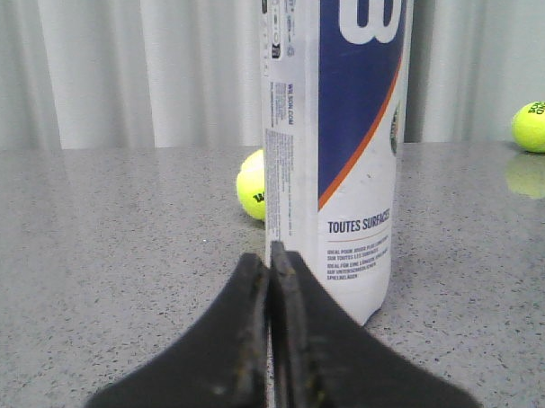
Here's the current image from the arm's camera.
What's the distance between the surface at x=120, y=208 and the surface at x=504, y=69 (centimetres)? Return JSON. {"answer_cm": 55.8}
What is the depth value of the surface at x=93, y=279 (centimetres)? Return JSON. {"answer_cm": 31.9}
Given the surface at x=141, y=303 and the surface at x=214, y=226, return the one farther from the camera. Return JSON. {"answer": "surface at x=214, y=226"}
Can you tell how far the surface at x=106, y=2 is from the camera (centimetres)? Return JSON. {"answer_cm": 60.6}
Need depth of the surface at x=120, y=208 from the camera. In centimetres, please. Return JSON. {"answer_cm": 44.5}
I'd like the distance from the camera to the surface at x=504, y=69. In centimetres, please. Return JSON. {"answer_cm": 63.3}
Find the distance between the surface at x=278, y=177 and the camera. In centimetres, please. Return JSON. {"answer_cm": 23.0}
